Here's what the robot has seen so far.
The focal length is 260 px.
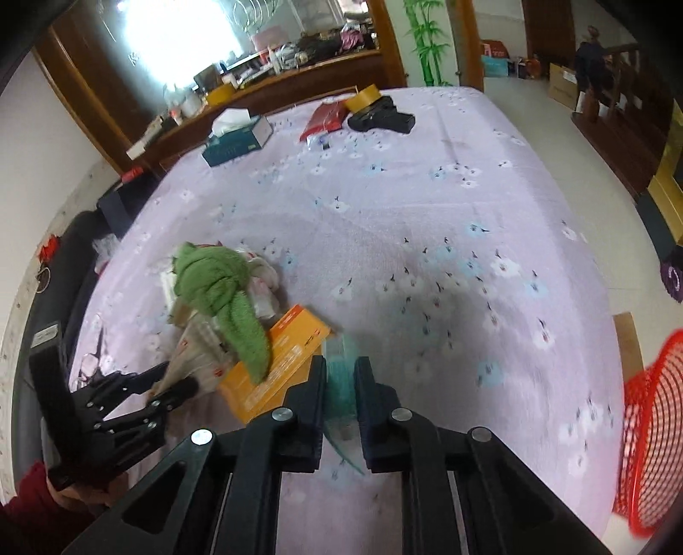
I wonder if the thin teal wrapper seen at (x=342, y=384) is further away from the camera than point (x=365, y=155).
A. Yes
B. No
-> B
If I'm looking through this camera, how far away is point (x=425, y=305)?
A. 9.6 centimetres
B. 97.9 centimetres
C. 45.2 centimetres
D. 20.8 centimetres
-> D
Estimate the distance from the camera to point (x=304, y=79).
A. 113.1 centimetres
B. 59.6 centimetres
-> B
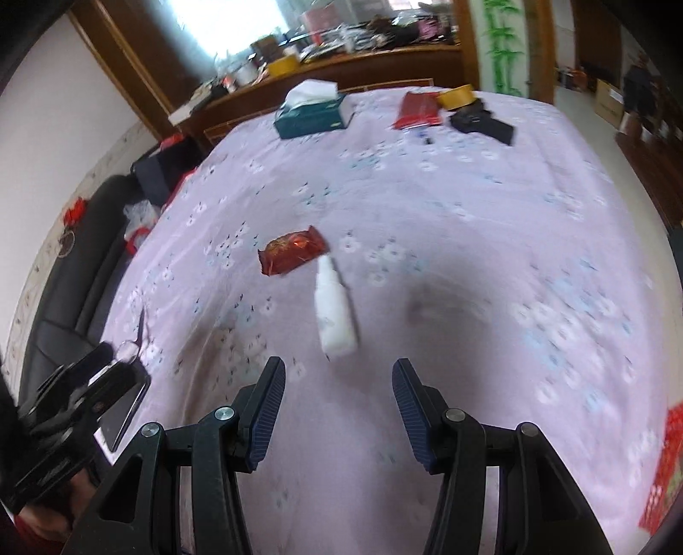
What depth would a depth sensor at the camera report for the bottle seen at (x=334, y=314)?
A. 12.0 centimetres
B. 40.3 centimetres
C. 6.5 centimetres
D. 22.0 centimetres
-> D
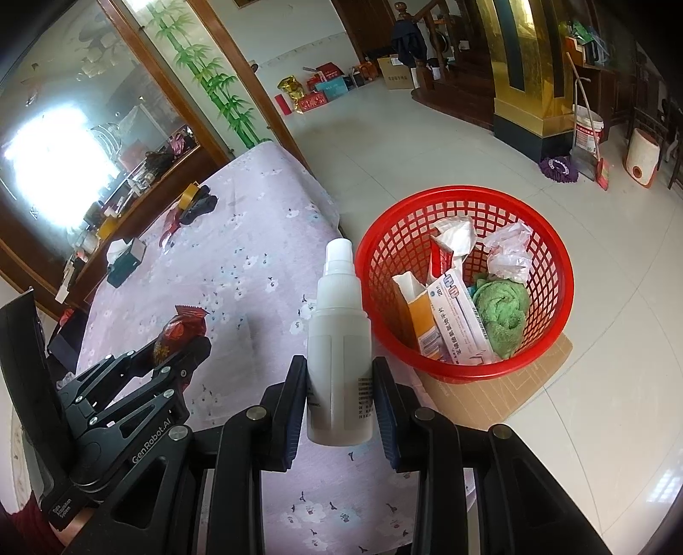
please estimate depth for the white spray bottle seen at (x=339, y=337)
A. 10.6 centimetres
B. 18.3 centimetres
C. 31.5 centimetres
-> A
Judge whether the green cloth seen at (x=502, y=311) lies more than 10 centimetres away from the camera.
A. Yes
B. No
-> A
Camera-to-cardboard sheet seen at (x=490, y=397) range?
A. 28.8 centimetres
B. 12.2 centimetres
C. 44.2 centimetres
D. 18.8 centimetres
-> A
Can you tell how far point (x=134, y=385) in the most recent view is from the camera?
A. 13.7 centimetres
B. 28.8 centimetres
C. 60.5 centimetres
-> B
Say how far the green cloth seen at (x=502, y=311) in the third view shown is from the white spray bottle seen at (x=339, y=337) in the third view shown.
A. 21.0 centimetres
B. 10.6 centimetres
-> A
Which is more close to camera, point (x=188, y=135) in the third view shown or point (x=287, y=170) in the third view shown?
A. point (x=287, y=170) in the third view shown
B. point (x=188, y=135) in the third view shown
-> A
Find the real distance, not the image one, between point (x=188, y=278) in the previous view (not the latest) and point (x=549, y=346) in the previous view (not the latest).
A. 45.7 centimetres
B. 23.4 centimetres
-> A
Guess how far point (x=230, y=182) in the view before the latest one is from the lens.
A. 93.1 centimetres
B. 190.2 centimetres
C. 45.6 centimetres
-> C
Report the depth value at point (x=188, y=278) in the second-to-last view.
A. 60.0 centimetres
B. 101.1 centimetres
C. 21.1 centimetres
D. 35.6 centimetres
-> D
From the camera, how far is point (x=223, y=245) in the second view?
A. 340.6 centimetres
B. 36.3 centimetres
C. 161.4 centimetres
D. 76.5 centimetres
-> B
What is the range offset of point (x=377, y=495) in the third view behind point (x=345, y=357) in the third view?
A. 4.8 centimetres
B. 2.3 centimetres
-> A
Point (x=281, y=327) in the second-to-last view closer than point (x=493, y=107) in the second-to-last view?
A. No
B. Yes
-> B
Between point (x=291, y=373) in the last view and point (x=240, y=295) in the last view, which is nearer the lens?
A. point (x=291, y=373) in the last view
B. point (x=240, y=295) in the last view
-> A
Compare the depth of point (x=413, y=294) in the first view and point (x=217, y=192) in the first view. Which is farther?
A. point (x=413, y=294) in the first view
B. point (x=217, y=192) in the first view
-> B
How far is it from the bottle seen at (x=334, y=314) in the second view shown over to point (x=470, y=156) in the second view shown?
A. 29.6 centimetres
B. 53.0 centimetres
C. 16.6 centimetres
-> A
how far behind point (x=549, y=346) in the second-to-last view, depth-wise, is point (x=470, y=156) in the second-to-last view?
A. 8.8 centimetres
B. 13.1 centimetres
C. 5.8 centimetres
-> B
